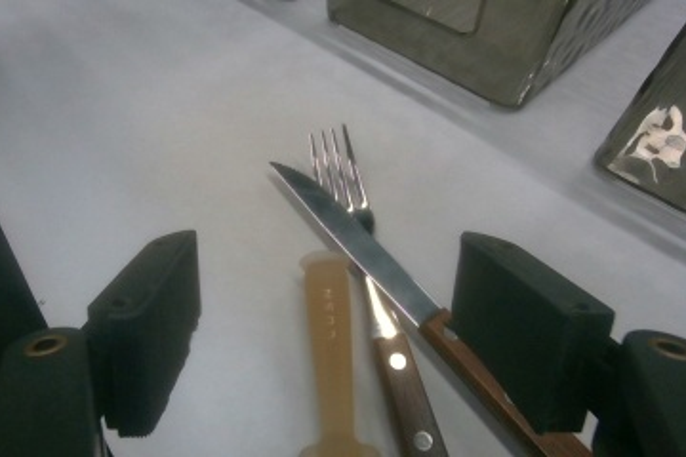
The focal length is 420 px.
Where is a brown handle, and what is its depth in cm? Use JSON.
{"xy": [416, 431], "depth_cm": 13.7}
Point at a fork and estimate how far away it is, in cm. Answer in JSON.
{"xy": [336, 172], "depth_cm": 21.6}
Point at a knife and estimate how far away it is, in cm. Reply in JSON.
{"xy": [416, 309], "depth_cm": 16.2}
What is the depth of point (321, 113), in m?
0.24
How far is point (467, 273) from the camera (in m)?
0.10
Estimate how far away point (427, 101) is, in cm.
23.8
